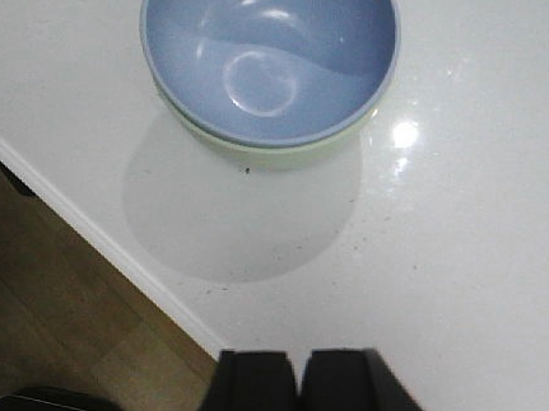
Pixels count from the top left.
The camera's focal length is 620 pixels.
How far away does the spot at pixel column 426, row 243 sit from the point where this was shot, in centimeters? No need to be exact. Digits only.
34
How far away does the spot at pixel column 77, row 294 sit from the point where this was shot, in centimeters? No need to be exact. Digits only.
118
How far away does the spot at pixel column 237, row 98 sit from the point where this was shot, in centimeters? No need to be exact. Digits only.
39
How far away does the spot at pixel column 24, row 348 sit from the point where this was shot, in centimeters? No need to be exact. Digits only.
115
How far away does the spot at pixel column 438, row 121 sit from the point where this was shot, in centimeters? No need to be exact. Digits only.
38
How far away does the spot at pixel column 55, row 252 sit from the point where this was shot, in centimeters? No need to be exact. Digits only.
122
